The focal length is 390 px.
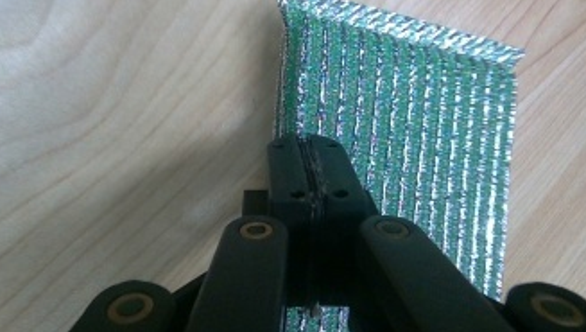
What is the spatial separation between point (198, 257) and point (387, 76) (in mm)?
80

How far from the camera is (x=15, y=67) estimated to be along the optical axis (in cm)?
10.1

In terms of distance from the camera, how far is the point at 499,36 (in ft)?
0.501

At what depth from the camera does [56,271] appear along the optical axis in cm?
10.7

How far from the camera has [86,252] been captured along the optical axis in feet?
0.359

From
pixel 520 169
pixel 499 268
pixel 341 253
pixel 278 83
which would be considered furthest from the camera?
pixel 520 169

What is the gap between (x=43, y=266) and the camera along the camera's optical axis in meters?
0.106

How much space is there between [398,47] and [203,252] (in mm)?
87

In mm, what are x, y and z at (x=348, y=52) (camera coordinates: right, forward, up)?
(16, 114, 33)

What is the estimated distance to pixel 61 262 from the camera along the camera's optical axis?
10.7 centimetres

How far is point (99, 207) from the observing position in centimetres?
11.0

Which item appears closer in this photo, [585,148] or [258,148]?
[258,148]

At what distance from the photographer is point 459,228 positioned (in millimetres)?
132

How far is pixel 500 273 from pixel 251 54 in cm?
11.2

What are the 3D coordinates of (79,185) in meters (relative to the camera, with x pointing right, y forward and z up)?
(-0.062, 0.108, -0.006)

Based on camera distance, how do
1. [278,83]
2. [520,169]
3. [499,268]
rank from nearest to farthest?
[278,83]
[499,268]
[520,169]

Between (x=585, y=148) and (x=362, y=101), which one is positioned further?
(x=585, y=148)

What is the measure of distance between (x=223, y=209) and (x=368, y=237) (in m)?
0.060

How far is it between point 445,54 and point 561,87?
0.239ft

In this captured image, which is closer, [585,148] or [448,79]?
[448,79]

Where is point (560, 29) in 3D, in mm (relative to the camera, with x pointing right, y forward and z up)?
(107, 162, 55)

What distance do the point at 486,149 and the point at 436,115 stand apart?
0.88 inches

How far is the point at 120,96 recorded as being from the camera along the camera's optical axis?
0.111 m
